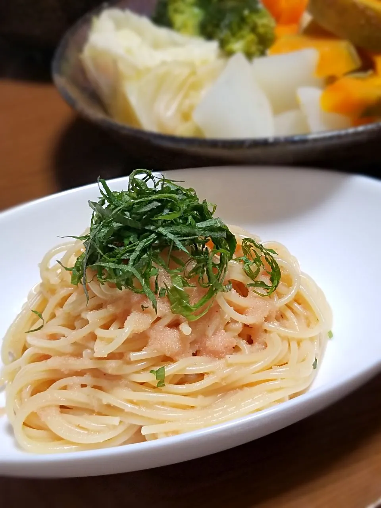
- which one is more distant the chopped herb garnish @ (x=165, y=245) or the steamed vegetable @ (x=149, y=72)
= steamed vegetable
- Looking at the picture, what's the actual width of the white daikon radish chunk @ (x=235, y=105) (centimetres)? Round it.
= 4
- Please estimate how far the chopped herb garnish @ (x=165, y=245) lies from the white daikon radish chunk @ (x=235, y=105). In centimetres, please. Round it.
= 13
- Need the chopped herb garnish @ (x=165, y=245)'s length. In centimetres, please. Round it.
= 7
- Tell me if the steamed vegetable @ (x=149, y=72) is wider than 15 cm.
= Nope
